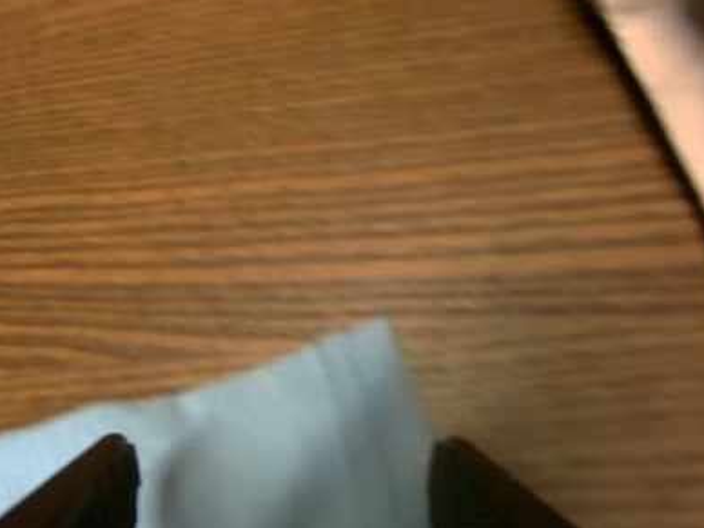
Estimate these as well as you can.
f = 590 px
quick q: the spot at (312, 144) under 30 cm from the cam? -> yes
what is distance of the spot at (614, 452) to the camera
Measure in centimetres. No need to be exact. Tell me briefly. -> Maybe 12 cm.
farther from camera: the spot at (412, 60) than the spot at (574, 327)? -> yes
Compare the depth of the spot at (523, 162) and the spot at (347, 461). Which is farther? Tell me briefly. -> Probably the spot at (523, 162).
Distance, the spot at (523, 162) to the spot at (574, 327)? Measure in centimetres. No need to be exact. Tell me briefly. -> About 4 cm, straight-line.
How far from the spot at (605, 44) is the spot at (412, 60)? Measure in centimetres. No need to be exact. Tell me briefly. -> About 5 cm, straight-line.
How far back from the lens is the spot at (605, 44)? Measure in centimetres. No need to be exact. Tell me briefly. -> I'd say 15 cm.
